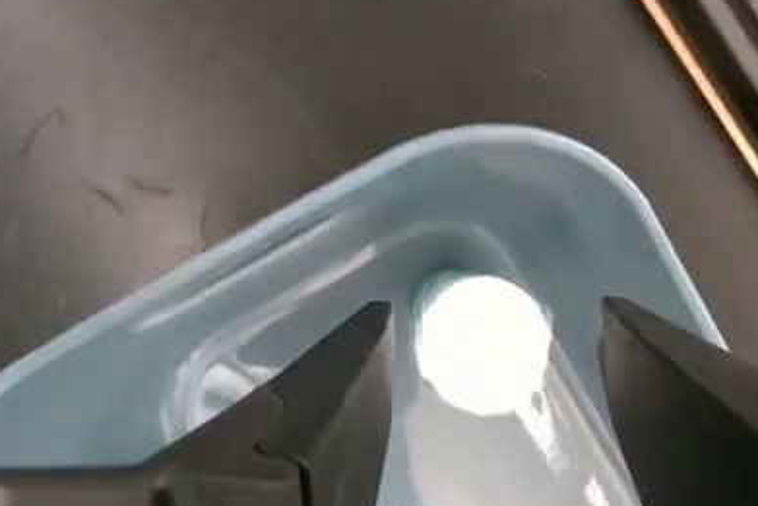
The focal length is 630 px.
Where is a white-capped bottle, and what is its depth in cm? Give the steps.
Location: (479, 340)
Edge pixels: (483, 276), (483, 415)
Apparent span = 415 - 276 = 139 px
Real span: about 2.9 cm
Depth = focal length * real span / apparent span = 630 * 2.9 / 139 = 13.1 cm
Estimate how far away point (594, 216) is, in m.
0.128
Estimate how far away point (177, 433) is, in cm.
18.2
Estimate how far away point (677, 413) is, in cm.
7.8
